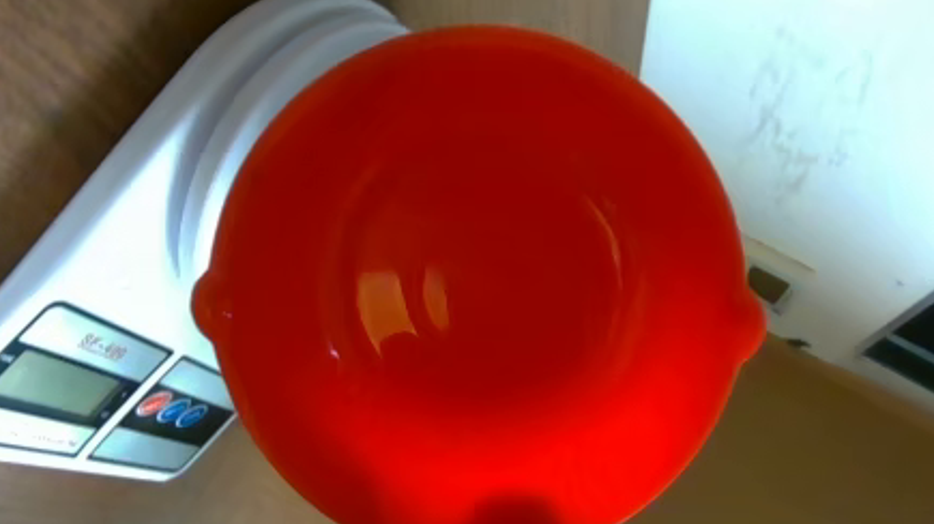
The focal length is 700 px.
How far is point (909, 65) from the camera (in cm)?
52.7
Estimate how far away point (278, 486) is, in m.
0.49
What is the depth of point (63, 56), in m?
0.20
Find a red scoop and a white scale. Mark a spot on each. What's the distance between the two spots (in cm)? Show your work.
Red scoop: at (477, 310), depth ≈ 9.2 cm
White scale: at (71, 383), depth ≈ 24.2 cm
Difference in the image plane ≈ 14.3 cm
Depth difference = 24.2 - 9.2 = 15.0 cm
Straight-line distance = √(difference in the image plane² + depth difference²) = √(14.3² + 15.0²) = 20.7 cm
